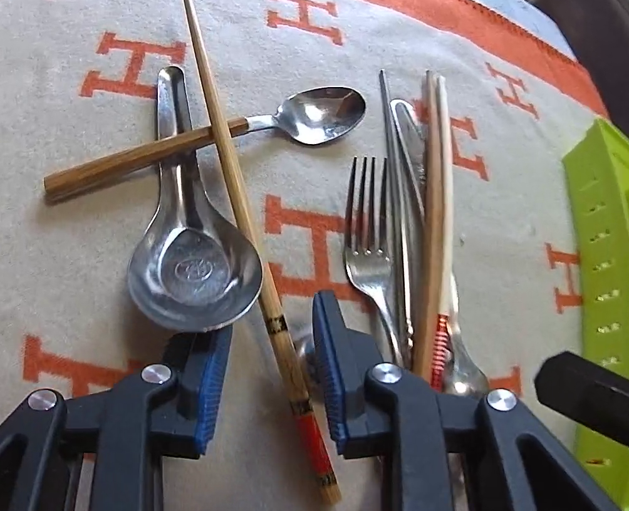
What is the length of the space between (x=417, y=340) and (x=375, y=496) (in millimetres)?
68

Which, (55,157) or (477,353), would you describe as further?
(477,353)

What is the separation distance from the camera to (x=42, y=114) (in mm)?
129

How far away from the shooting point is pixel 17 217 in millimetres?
115

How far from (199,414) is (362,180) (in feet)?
0.42

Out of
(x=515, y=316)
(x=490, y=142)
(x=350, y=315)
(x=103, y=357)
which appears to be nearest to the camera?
(x=103, y=357)

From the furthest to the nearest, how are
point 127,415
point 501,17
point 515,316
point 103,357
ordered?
point 501,17
point 515,316
point 103,357
point 127,415

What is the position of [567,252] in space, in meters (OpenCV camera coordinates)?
(0.170, 0.005, 0.219)

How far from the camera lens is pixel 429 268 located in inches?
6.32

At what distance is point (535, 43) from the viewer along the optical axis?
314 millimetres

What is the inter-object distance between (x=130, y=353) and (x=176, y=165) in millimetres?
75

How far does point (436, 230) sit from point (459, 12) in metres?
0.23

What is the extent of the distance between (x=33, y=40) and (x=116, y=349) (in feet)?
0.52

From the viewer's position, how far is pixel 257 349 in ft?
0.45

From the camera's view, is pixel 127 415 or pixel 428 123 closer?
pixel 127 415

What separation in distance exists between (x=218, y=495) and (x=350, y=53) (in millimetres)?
227

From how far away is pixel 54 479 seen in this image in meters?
0.05

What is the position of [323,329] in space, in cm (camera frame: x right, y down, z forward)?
(0.3, 2.0, 10.5)

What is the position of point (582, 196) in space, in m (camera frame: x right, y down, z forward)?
(0.195, -0.033, 0.227)

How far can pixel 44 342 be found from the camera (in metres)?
0.11

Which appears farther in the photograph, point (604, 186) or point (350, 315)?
point (604, 186)

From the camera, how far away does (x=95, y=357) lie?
0.378ft

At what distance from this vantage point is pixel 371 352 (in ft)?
0.31
